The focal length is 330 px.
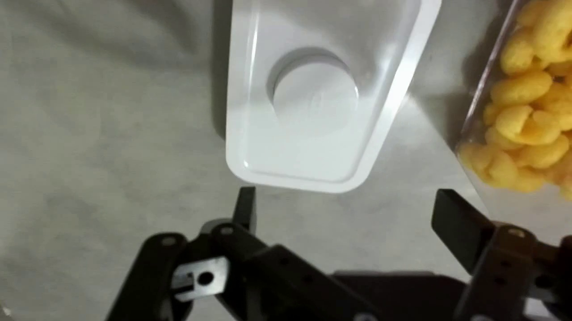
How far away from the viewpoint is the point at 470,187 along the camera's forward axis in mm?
293

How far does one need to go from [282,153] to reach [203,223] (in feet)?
0.409

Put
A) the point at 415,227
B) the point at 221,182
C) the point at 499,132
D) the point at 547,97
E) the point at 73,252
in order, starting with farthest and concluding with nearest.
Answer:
the point at 73,252 → the point at 415,227 → the point at 221,182 → the point at 499,132 → the point at 547,97

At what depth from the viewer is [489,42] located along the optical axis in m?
0.210

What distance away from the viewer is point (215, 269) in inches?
4.47

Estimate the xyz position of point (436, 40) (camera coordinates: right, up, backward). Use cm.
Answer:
(9.6, 7.8, -21.0)

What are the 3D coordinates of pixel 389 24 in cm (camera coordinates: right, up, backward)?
(6.5, 8.6, -20.4)

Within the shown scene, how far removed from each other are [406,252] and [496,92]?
0.204 m

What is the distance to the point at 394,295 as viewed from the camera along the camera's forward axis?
8.7cm

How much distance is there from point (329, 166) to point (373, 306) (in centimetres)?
20.4

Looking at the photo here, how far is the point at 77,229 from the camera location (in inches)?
13.76

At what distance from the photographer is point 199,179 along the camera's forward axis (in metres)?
0.297

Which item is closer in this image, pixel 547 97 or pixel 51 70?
pixel 547 97

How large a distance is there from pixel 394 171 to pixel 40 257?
1.336ft

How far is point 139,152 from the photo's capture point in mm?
279

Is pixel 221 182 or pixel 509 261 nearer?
pixel 509 261

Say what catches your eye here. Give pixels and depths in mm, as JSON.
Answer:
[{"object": "container", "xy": [484, 80], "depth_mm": 225}, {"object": "white lid", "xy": [308, 151], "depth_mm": 265}]

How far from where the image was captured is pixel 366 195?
30.2cm
